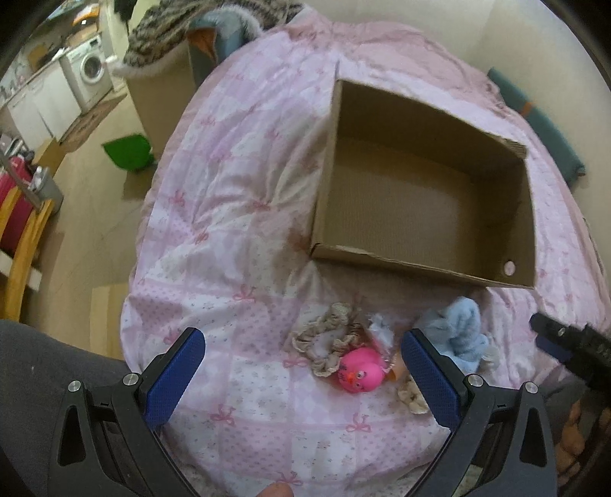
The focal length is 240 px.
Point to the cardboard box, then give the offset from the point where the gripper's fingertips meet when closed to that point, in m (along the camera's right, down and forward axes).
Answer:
[416, 268], offset (0.099, -0.028, 0.059)

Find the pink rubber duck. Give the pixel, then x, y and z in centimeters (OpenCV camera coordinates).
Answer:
[360,370], at (5.0, 9.6, 18.5)

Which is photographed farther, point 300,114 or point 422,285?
point 300,114

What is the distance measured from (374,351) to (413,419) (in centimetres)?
9.3

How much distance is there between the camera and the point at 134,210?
2.732 ft

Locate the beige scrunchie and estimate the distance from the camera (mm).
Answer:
(328, 340), 232 mm

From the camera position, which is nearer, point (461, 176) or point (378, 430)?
point (378, 430)

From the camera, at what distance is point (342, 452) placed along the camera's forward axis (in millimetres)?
161

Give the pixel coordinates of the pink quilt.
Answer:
(229,237)

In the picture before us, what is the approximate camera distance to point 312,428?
0.575 ft

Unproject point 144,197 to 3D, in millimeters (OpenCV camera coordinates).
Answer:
(-713, -281, 857)

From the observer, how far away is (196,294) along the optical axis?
230 millimetres

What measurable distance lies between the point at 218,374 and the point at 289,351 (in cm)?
7.5

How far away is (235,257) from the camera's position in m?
0.249

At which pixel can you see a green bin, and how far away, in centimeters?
(128, 153), 76.8 centimeters

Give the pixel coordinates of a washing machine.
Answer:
(89,75)

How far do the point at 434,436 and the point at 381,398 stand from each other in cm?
8.1

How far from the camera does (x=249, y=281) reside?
24.4 centimetres

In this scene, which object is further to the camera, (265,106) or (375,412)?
(265,106)

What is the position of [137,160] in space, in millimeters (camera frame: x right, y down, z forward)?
(-772, -463, 826)

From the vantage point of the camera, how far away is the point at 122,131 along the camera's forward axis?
111.7cm

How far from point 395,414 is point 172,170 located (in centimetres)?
40.4

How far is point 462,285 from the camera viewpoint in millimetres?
269
